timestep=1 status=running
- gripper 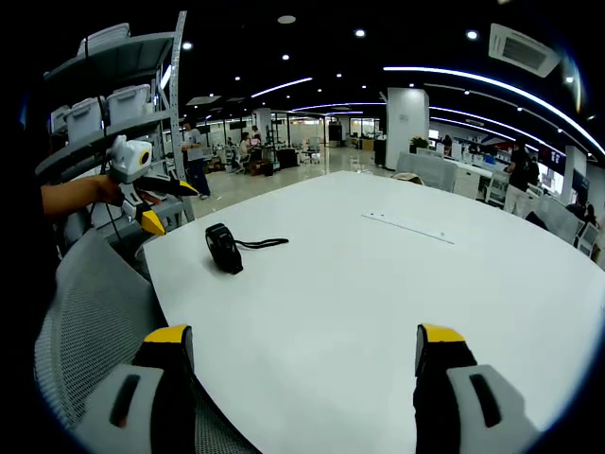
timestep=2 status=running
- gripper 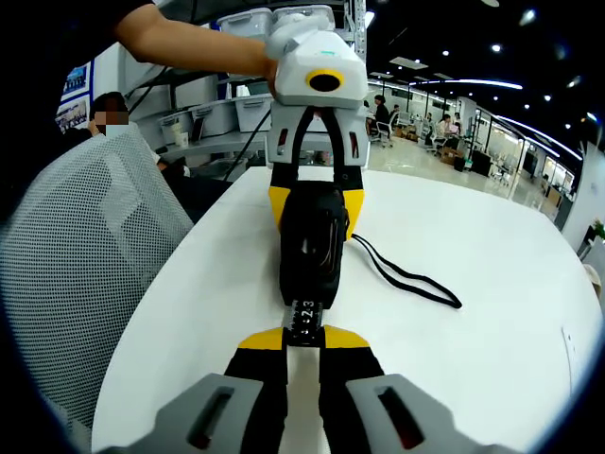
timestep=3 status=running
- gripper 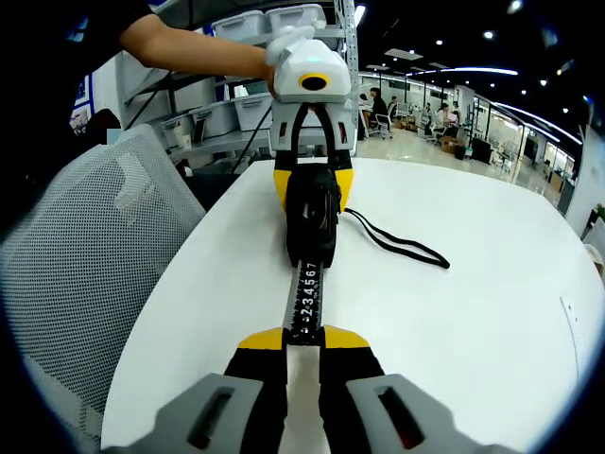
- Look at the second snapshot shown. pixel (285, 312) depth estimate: 15.9 cm.
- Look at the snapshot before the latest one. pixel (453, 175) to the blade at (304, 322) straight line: 413.7 cm.
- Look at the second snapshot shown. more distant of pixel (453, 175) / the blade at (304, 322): Pixel (453, 175).
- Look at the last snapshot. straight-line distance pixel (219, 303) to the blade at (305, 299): 8.5 cm.
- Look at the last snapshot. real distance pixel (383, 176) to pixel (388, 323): 30.8 cm.
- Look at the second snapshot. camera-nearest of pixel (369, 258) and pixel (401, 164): Pixel (369, 258).
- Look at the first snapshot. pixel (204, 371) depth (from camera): 19.3 cm.
